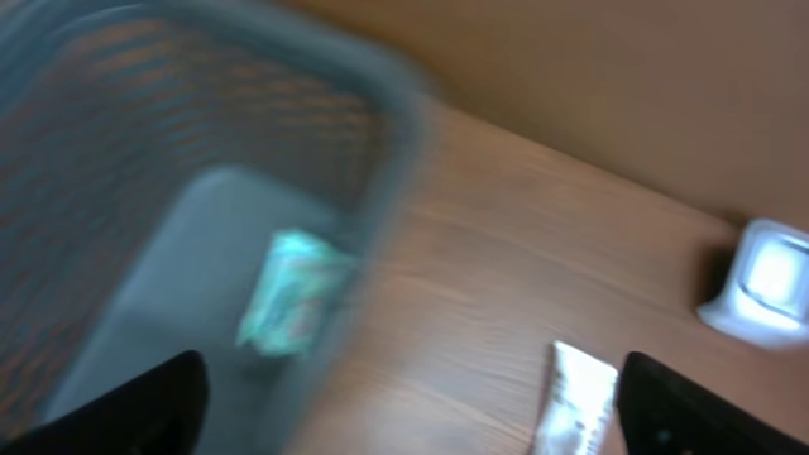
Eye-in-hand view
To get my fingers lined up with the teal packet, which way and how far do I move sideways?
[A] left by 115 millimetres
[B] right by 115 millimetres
[A] left by 115 millimetres
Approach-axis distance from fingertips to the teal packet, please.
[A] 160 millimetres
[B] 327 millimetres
[B] 327 millimetres
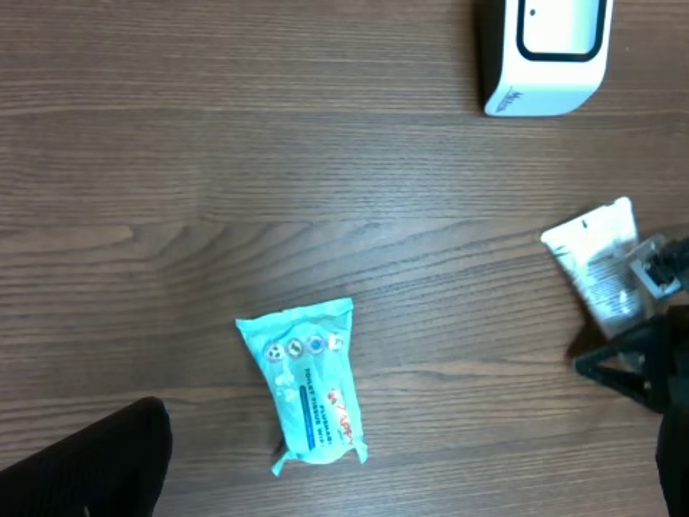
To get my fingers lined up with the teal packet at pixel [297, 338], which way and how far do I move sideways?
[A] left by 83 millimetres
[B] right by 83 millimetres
[A] left by 83 millimetres
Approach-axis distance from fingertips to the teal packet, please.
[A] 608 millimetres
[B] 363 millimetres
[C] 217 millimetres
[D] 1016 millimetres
[C] 217 millimetres
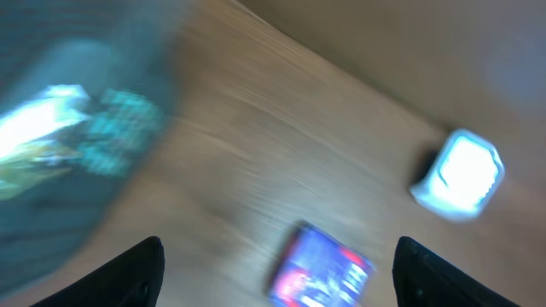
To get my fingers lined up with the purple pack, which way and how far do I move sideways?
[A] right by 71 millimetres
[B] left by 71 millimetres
[A] right by 71 millimetres
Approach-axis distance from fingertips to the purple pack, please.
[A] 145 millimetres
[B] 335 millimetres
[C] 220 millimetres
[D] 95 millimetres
[C] 220 millimetres
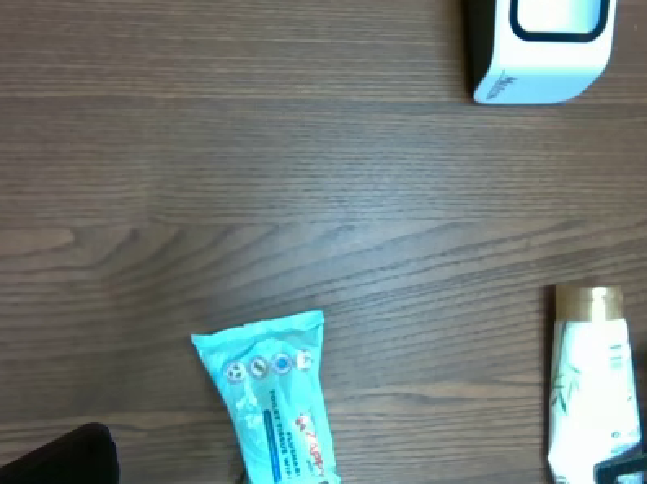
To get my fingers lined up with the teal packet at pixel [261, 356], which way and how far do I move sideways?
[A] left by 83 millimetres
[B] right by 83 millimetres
[A] left by 83 millimetres
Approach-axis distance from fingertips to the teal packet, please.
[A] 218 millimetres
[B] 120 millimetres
[A] 218 millimetres
